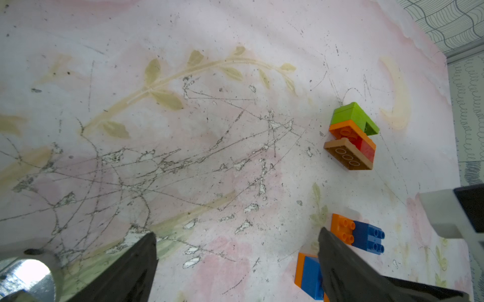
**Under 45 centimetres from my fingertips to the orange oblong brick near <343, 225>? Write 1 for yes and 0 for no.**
1

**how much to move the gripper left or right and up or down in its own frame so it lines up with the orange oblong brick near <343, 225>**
13.8 centimetres to the right and 9.9 centimetres down

